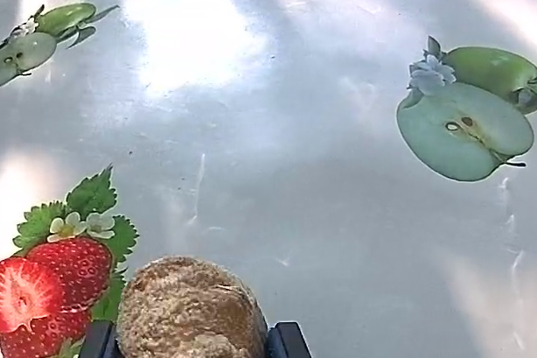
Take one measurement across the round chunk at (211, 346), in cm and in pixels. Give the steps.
Physical size ≈ 3.1 cm
Opposite edges: (118, 340), (264, 350)
Size in the image = sqrt((264 - 118)^2 + (350 - 340)^2) = 146 px
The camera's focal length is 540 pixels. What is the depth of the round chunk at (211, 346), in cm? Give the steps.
Distance = focal length * physical size / size in the image = 540 * 3.1 / 146 = 11.5 cm
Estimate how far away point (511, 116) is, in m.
0.202
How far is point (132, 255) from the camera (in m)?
0.207
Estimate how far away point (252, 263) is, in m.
0.191
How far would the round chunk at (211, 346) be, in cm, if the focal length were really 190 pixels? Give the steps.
Distance = focal length * physical size / size in the image = 190 * 3.1 / 146 = 4.0 cm
